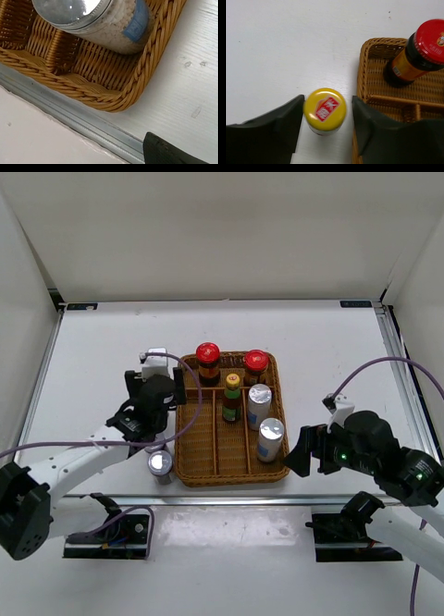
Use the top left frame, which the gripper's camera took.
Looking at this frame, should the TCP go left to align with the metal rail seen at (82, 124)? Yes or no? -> no
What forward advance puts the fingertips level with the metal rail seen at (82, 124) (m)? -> 0.116
